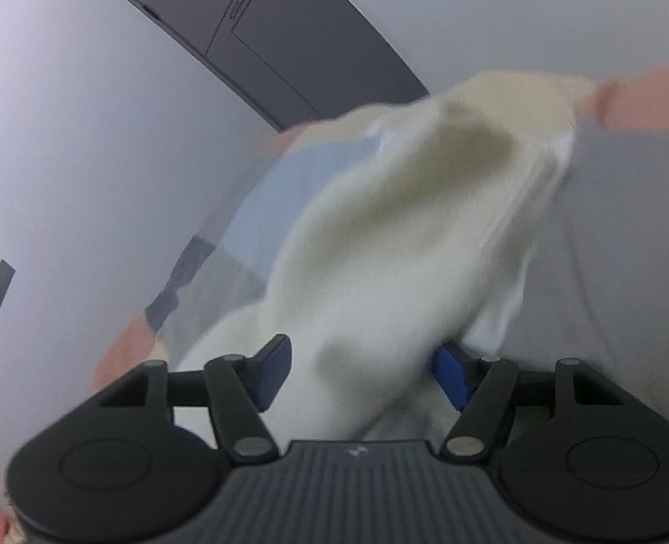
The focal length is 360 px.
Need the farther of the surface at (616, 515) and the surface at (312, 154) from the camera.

the surface at (312, 154)

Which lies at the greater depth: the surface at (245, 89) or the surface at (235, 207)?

The surface at (245, 89) is deeper.

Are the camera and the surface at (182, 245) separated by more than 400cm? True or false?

false

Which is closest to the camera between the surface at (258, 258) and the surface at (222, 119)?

The surface at (258, 258) is nearer the lens.

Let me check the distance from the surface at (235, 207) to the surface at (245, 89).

Estimated: 98.3cm.

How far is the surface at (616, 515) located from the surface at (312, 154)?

It's about 45.9cm.

